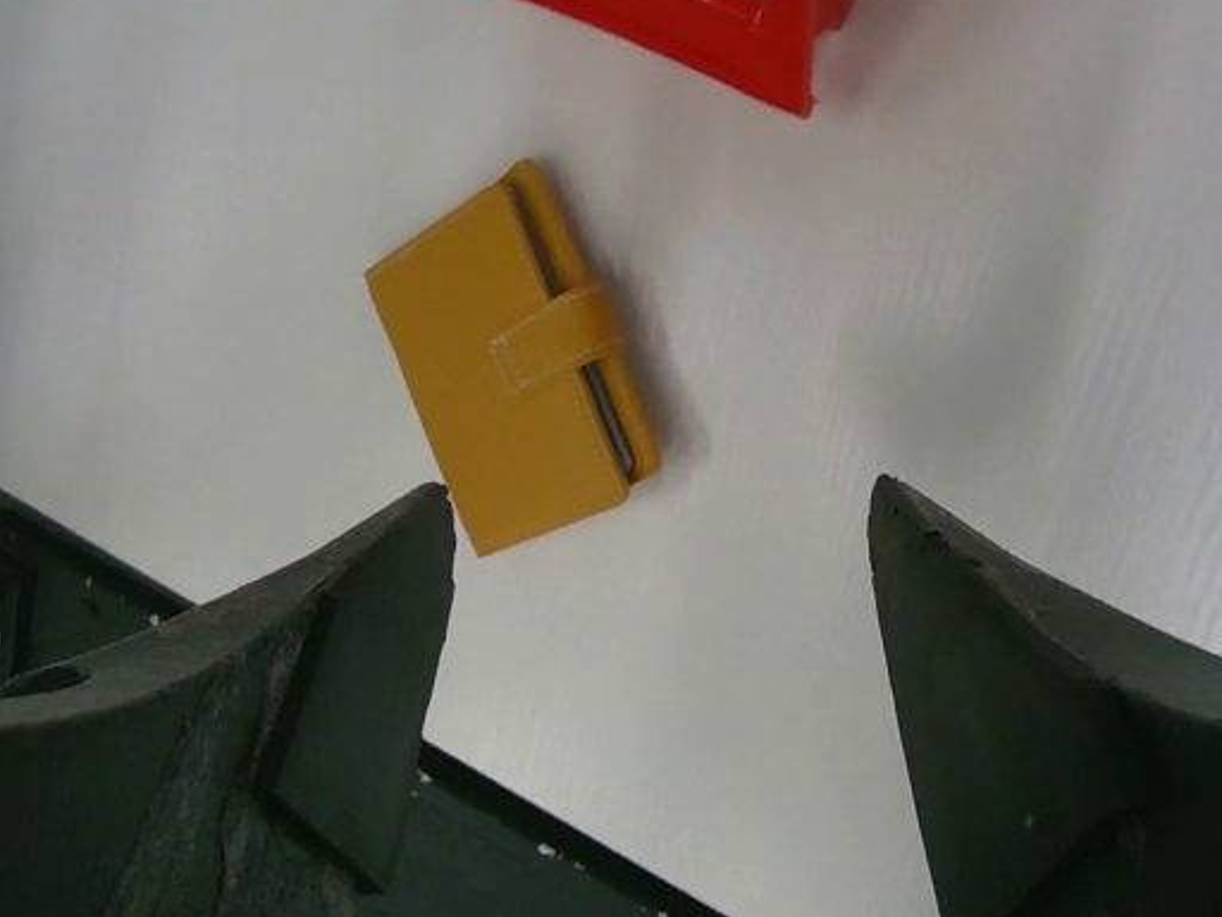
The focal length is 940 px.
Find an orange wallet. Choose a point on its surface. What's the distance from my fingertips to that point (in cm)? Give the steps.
Where the fingertips would meet: at (663, 500), depth ≈ 14.9 cm
Orange wallet: at (485, 378), depth ≈ 29.2 cm
Ahead = object depth - fingertip depth = 29.2 - 14.9 = 14.3 cm
Right of the fingertips ≈ -5.9 cm
Down from the fingertips ≈ -1.9 cm
Total distance = sqrt(ahead^2 + right^2 + down^2) = sqrt(14.3^2 + (-5.9)^2 + (-1.9)^2) = 15.6 cm
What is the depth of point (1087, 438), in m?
0.234
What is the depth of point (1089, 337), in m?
0.231
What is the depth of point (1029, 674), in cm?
8.3
